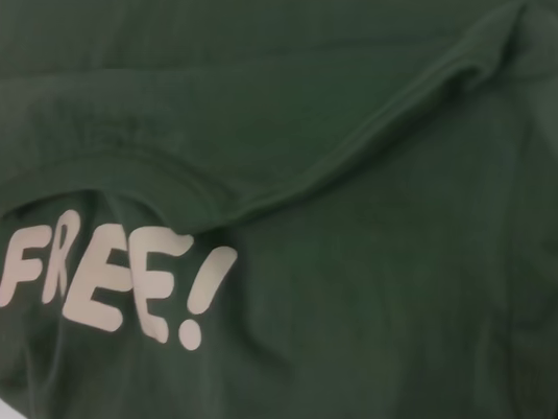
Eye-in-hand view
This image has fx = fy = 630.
What is the depth value of pixel (352, 124) in cm? Roughly is fine.
Roughly 28cm
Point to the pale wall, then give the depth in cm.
Pale wall not visible
At which pixel can you see the lettering, and how far away, in cm?
(114, 276), 34cm
